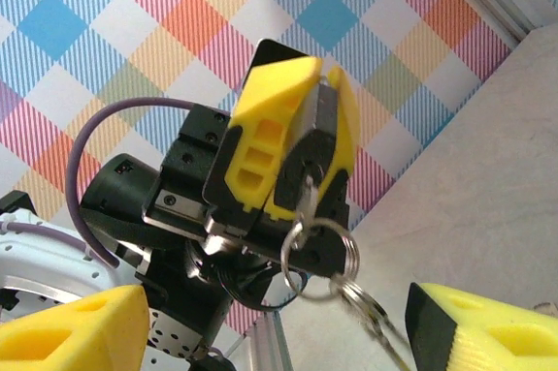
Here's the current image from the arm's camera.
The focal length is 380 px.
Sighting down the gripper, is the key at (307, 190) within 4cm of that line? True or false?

true

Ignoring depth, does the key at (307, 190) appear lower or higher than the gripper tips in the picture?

higher

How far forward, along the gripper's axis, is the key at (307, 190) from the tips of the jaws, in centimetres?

3.1cm

